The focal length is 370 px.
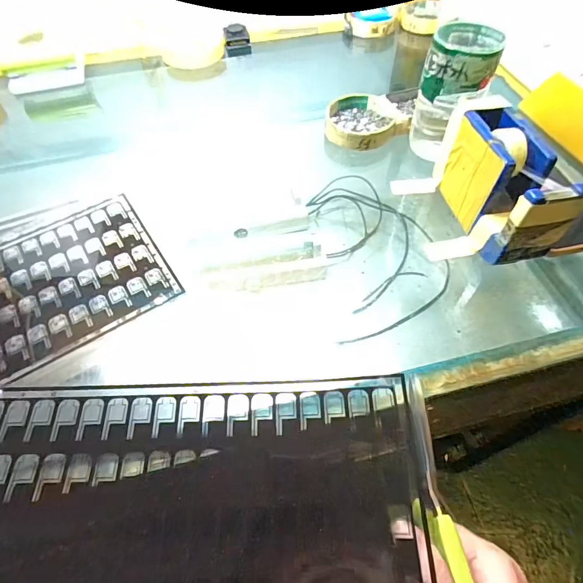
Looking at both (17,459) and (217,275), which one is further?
(217,275)

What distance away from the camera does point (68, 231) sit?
0.37m

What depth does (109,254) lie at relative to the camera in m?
0.35

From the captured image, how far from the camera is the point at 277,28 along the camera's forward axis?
2.044ft

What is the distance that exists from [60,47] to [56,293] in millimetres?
433

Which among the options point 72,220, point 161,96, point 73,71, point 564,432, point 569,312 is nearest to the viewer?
point 72,220

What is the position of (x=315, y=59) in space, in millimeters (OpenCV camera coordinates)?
(44, -419, 676)

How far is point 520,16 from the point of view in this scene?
503 millimetres

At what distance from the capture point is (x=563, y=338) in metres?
0.29

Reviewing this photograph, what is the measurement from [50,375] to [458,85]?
427 millimetres

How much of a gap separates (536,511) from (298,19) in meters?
1.16

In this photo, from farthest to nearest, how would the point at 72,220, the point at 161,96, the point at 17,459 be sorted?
the point at 161,96 → the point at 72,220 → the point at 17,459

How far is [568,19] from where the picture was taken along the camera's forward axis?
442 mm

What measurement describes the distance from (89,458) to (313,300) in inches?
13.59

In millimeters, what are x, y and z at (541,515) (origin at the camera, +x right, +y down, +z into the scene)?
(591, 531, 888)

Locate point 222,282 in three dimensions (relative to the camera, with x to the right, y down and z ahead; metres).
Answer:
(-0.093, -0.012, 0.500)

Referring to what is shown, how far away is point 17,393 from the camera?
10.27 inches

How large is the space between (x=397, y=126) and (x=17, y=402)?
1.470 ft

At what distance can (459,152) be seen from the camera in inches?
13.49

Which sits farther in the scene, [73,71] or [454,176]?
[73,71]

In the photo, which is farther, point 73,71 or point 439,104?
point 73,71

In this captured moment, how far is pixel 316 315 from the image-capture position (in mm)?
528
